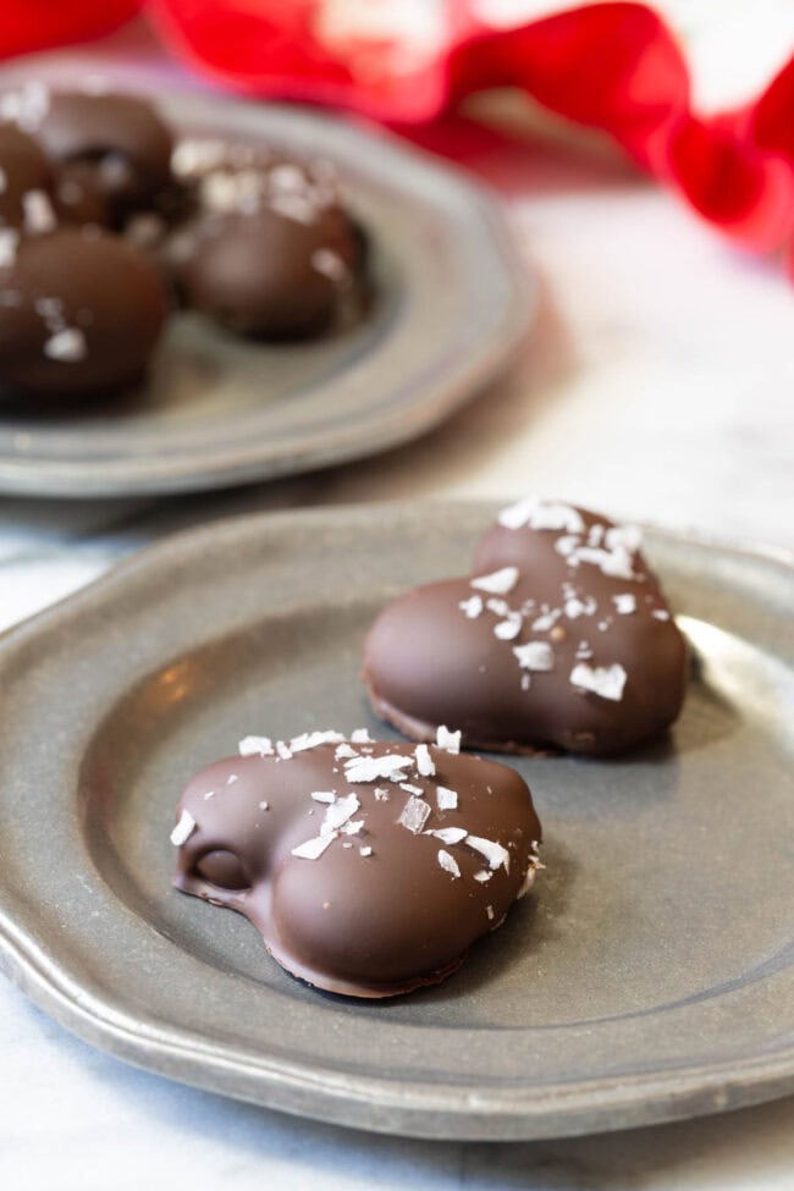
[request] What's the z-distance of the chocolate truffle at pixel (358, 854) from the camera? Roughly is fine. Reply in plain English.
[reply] The distance between the lens and the chocolate truffle at pixel (358, 854) is 31 centimeters.
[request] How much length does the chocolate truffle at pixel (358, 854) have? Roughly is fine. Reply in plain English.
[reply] Measured end to end, the chocolate truffle at pixel (358, 854) is approximately 4 centimeters.
